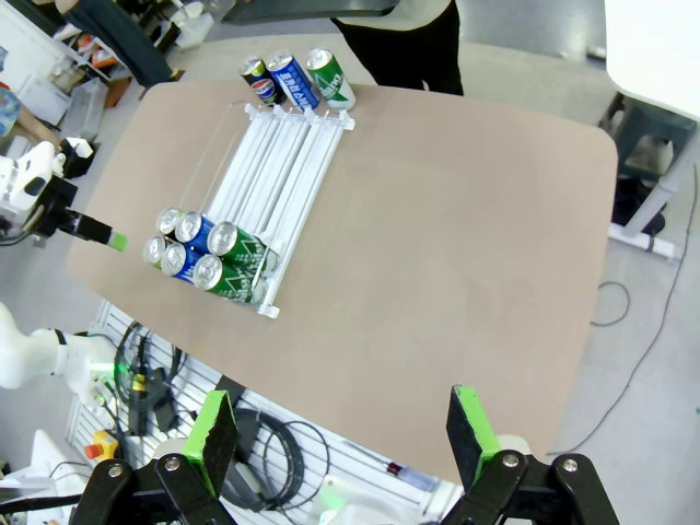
Operator: For this image, is the camera closer to pixel [498, 229] or not, when compared with pixel [265, 73]? Yes or no?
Robot: Yes.
Operator: am i right that pixel [129, 82] is further from camera than pixel [591, 334]
Yes or no?
Robot: Yes.
Operator: Would pixel [576, 22] be farther from the viewpoint than pixel [674, 422]? Yes or no?
Robot: Yes.
Operator: Is the separation between pixel [645, 433] and the camera under 82 centimetres? Yes or no?
Robot: No.
